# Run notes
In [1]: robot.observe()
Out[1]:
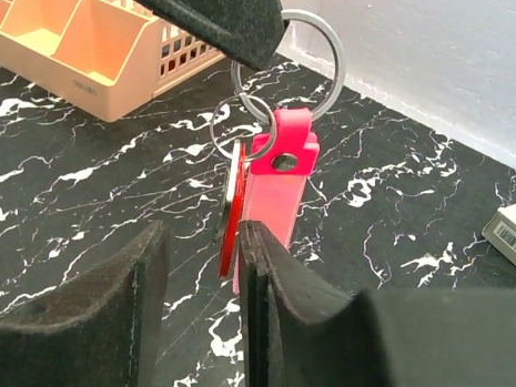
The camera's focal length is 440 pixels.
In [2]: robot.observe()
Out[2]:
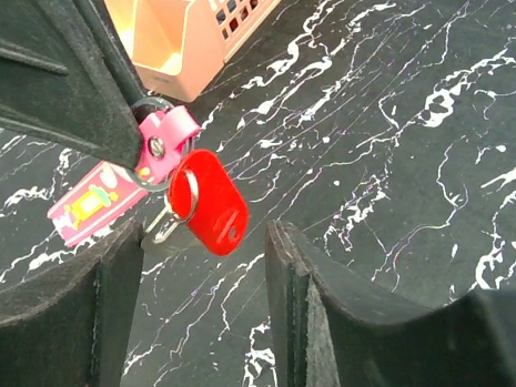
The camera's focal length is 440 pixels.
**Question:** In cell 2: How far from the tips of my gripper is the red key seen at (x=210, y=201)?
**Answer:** About 1.3 cm.

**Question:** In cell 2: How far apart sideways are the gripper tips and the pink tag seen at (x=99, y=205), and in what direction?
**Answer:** Just about 4.0 cm to the left.

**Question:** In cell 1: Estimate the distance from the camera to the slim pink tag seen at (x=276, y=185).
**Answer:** Close to 13.3 cm.

